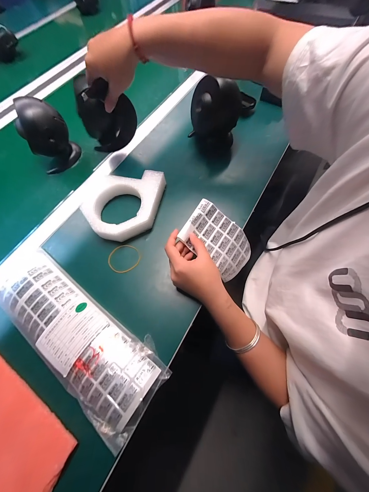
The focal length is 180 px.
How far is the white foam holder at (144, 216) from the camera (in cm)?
39.3
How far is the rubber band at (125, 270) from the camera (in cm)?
36.1
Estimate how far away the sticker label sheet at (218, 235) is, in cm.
35.7
